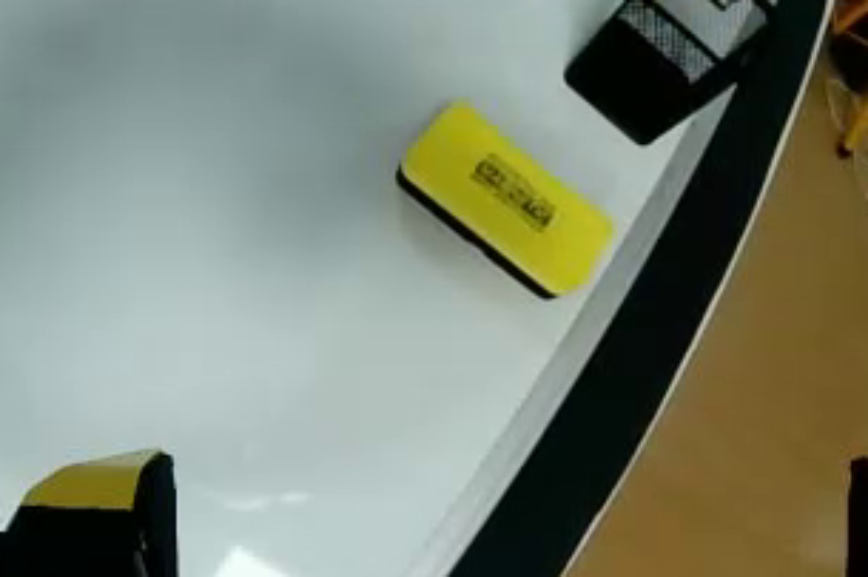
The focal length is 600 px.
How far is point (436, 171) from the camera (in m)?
0.294
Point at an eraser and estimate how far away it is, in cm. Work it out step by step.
Pixel: (507, 194)
Edges: (422, 134), (597, 275)
Size in pixels = √((597 − 422)² + (275 − 134)²) = 225 px
True size ≈ 11.4 cm
Depth = focal length × true size / size in pixels = 600 × 11.4 / 225 = 30.4 cm
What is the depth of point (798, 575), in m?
1.169
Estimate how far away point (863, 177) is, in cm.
166.2
